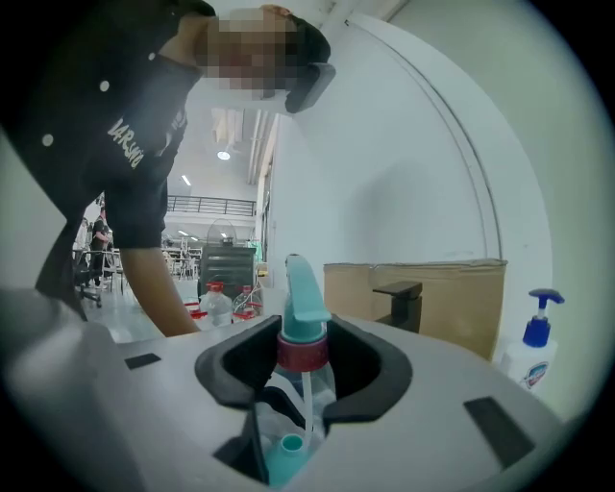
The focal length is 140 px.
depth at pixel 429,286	25.4 cm
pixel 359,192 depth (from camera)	49.1 cm
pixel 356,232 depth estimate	51.2 cm
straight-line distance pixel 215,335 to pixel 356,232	51.3 cm
